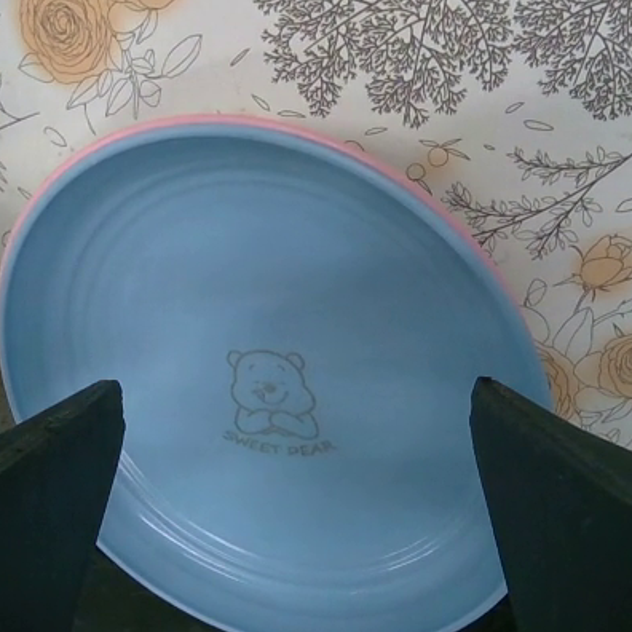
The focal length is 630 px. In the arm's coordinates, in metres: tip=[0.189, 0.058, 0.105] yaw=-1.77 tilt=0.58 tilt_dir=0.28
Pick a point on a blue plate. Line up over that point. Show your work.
Blue plate: at (296, 323)
Where the gripper would land: (352, 310)
Gap right in the picture ≈ -0.020 m
Gap up in the picture ≈ -0.007 m
Picture right, in the arm's axes = (cos(yaw), sin(yaw)) = (cos(-1.77), sin(-1.77)) = (-0.198, -0.980)
Picture up, in the arm's axes = (-sin(yaw), cos(yaw)) = (0.980, -0.198)
Move = gap right · picture right + gap up · picture up = -0.020 · (-0.198, -0.980) + (-0.007) · (0.980, -0.198) = (-0.003, 0.021) m
Goal = tip + move = (0.189, 0.058) + (-0.003, 0.021) = (0.186, 0.079) m
Length of the move = √((-0.003)² + 0.021²) = 0.021 m
Lined up to begin with (within 0.02 m)? 0.021 ≥ 0.02, so no
